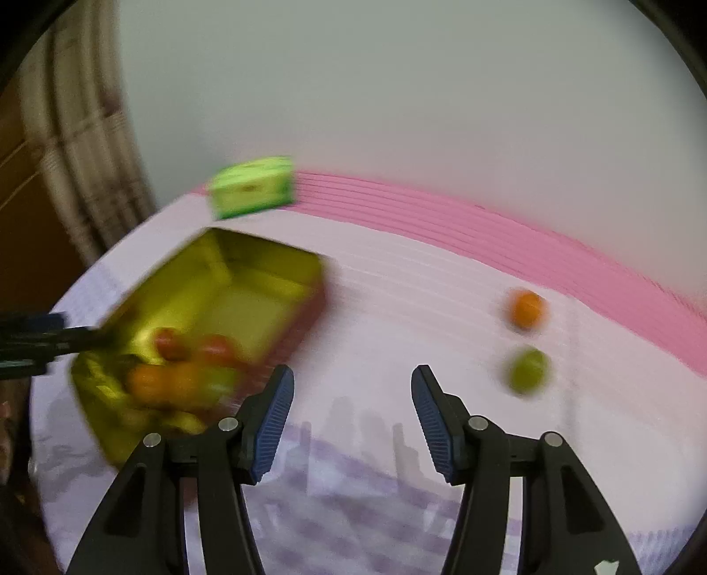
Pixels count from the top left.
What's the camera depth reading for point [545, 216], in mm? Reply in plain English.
331 mm from the camera.
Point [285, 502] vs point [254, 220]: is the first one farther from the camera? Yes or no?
No.
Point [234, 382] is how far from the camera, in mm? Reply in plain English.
It's about 151 mm away.
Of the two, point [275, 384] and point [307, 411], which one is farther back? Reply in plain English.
Point [307, 411] is more distant.
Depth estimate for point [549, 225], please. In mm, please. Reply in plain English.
Roughly 335 mm from the viewpoint.
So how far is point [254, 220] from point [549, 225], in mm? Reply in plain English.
My estimate is 459 mm.
